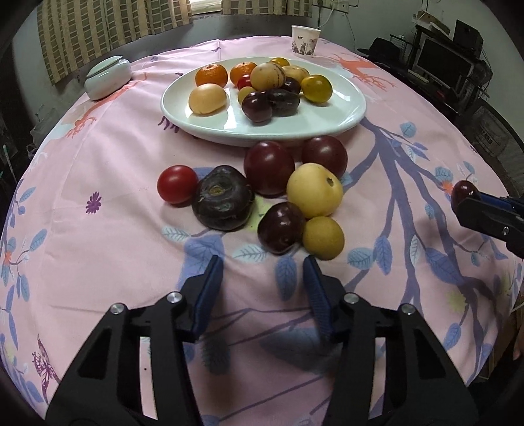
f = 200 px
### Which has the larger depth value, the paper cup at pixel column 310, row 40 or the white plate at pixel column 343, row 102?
paper cup

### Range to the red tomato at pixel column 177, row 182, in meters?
0.137

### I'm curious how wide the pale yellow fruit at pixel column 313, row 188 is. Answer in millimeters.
36

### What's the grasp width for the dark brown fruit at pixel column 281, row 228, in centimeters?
3.0

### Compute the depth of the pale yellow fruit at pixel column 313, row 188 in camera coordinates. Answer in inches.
4.8

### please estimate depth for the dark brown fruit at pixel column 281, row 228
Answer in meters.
0.112

